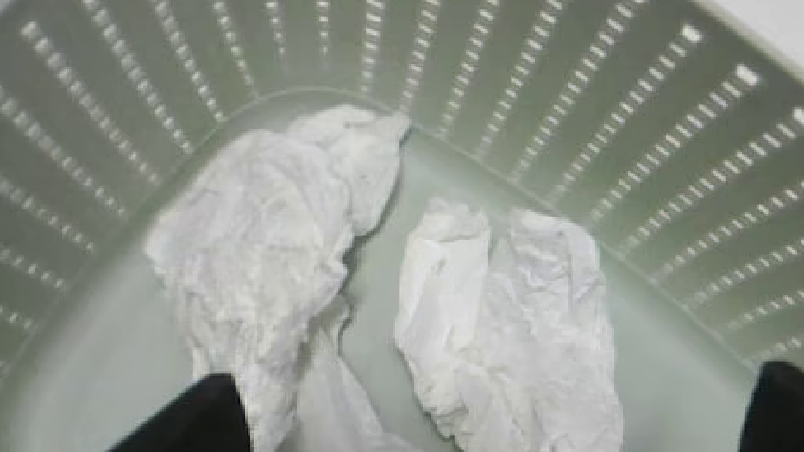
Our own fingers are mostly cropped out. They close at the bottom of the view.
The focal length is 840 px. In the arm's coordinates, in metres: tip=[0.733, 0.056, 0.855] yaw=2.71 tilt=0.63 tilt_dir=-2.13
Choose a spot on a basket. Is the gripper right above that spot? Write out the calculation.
Basket: at (194, 14)
Going straight down, the gripper lands at: (469, 437)
Offset right in the image ≈ -0.055 m
Offset up in the image ≈ 0.081 m
Image right, in the arm's axes = (cos(yaw), sin(yaw)) = (cos(2.71), sin(2.71)) = (-0.908, 0.418)
Image up, in the arm's axes = (-sin(yaw), cos(yaw)) = (-0.418, -0.908)
Move = offset right × image right + offset up × image up = -0.055 × (-0.908, 0.418) + 0.081 × (-0.418, -0.908) = (0.016, -0.097) m
New position = tip + move = (0.733, 0.056) + (0.016, -0.097) = (0.749, -0.041) m
Length of the move = √(0.016² + (-0.097)²) = 0.098 m
Lined up (within 0.02 m)? 0.098 ≥ 0.02, so no
